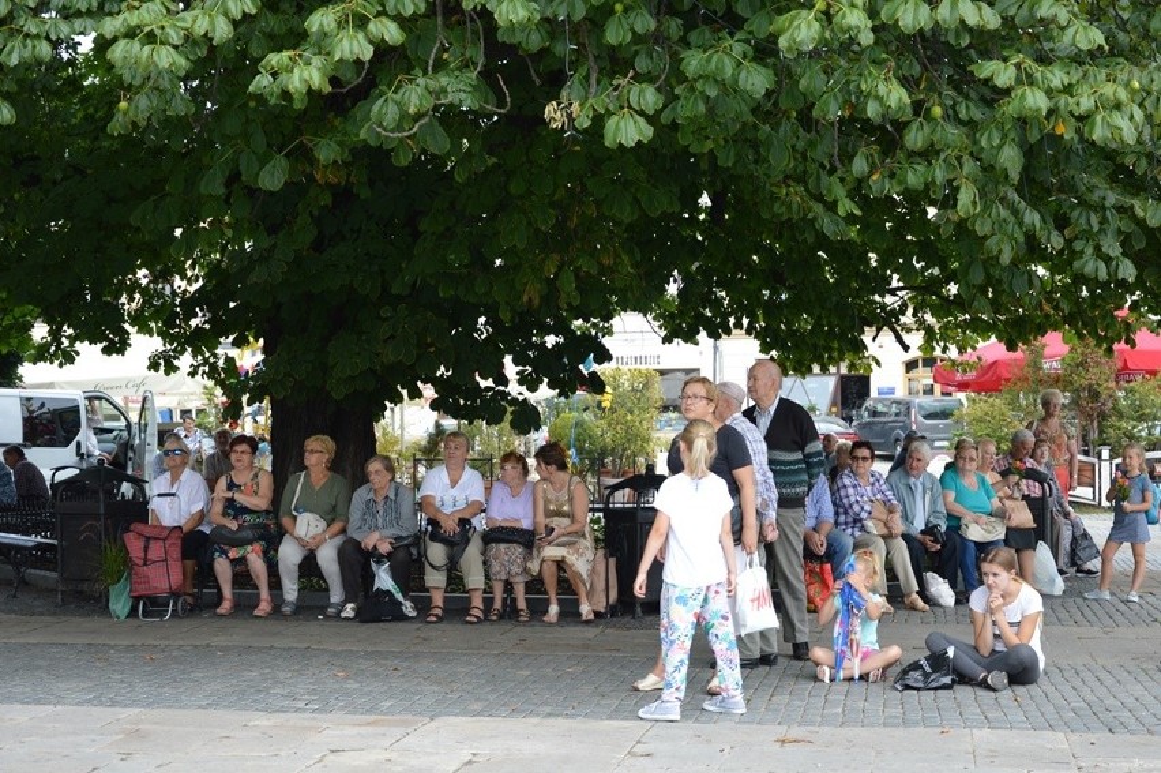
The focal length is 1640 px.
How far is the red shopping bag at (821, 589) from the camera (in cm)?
1166.4
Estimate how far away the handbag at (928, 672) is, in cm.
914.8
